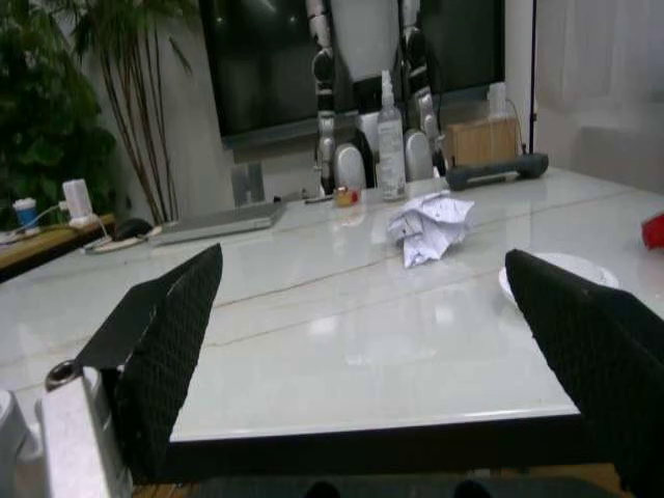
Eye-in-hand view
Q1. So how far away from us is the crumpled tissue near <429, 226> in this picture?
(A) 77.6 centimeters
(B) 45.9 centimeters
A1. B

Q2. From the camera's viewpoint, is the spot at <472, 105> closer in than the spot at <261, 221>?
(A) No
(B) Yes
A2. A

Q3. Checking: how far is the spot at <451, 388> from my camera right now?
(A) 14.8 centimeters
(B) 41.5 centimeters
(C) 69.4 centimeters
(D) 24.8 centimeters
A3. D

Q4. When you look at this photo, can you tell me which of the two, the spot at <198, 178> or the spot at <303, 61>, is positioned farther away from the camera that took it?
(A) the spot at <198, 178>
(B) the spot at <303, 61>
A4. A

